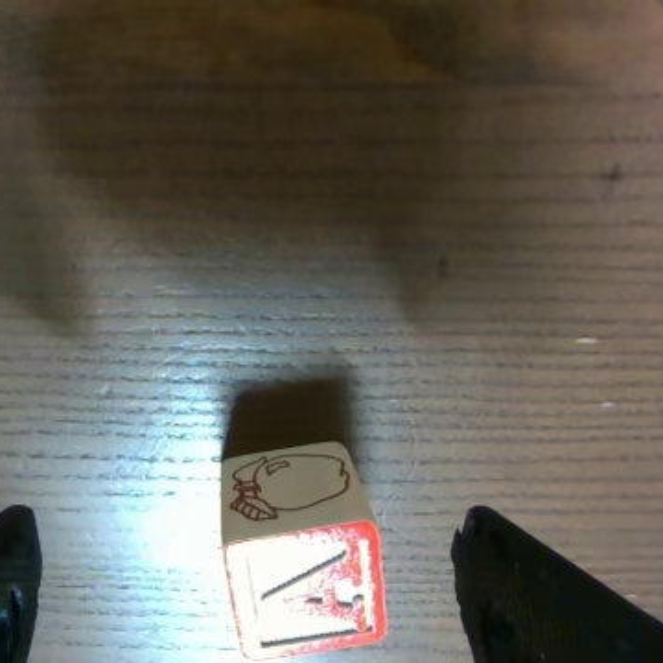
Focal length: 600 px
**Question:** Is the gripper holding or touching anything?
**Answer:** No, the gripper isn't holding anything.

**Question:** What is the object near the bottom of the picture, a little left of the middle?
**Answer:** A toy letter block

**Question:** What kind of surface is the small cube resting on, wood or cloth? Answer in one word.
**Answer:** Wood

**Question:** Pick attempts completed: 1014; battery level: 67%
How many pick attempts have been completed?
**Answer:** 1014 pick attempts have been completed.

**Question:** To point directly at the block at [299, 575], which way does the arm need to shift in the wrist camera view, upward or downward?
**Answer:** down

